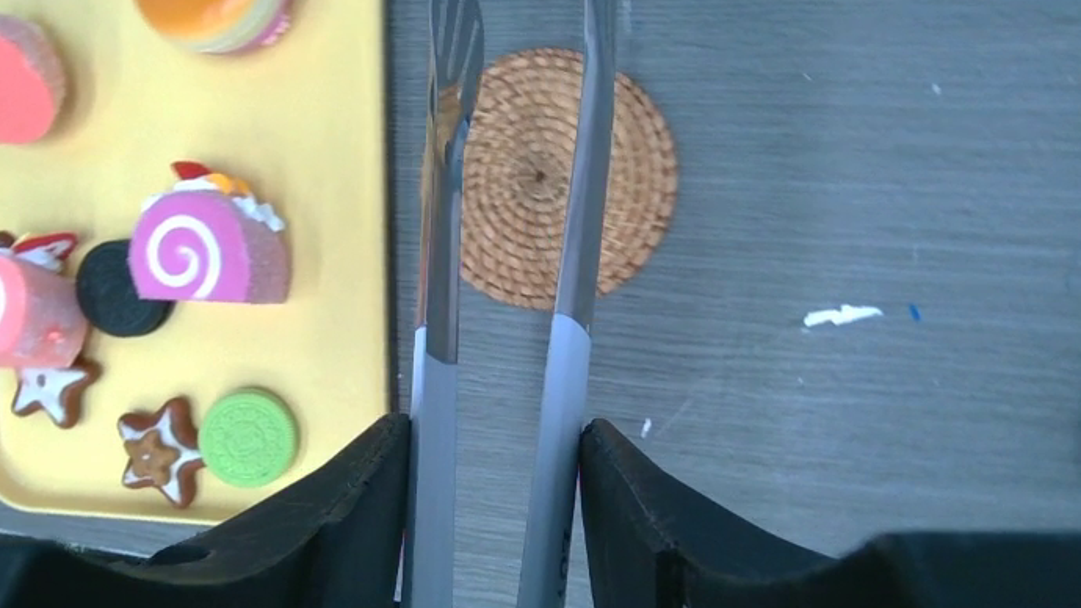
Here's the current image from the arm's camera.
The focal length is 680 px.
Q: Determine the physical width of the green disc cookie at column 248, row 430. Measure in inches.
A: 1.8 in.
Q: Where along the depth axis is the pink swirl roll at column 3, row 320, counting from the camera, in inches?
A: 11.4 in.
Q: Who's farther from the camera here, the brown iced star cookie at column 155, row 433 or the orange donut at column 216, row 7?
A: The brown iced star cookie.
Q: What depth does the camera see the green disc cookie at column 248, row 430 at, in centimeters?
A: 30.7 cm.
